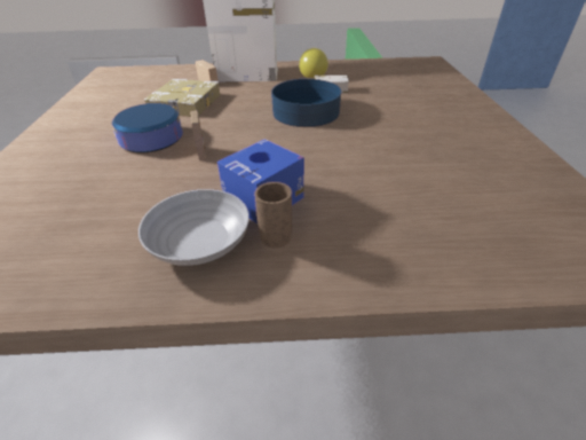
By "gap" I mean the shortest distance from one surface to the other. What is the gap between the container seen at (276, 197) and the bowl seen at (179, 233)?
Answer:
0.008 metres
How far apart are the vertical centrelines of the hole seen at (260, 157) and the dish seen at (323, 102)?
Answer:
0.223 metres
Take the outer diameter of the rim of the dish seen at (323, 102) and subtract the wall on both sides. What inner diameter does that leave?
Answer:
0.100 metres
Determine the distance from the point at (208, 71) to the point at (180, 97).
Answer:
0.104 metres
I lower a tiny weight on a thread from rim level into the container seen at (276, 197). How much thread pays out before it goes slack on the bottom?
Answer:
0.049 metres
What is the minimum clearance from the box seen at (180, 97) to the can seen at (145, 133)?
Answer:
0.033 metres
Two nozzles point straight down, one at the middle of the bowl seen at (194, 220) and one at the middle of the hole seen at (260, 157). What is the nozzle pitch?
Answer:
0.088 metres
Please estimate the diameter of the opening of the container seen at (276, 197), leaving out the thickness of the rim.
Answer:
0.027 metres
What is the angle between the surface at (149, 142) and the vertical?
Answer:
0 degrees
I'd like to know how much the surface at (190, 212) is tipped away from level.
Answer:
34 degrees
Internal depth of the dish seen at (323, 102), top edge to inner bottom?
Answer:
0.031 metres
